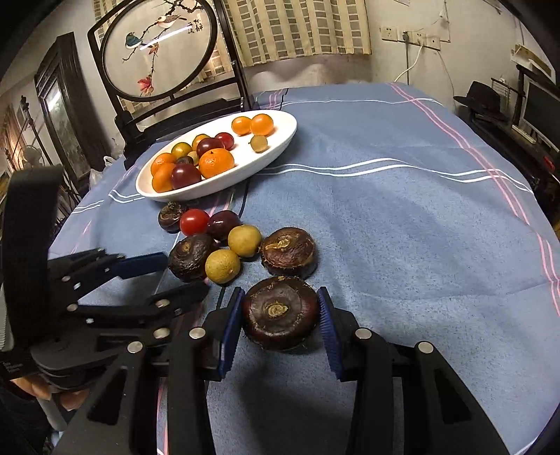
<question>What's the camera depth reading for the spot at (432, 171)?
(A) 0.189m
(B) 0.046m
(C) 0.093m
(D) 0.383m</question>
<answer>A</answer>
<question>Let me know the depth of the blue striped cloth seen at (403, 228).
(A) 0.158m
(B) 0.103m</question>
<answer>A</answer>
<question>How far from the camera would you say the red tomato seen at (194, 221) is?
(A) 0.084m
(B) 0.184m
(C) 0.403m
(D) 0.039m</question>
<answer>B</answer>
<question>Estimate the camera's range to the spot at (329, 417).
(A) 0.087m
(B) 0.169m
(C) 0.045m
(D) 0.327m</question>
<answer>A</answer>
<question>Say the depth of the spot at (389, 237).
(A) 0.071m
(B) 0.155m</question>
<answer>B</answer>
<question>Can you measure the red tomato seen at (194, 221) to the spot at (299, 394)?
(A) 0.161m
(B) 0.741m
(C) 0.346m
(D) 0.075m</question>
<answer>A</answer>
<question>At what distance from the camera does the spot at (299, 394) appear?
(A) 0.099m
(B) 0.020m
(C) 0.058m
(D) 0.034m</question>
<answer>A</answer>
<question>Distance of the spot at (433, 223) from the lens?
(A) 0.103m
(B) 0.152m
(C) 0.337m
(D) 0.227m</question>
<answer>B</answer>
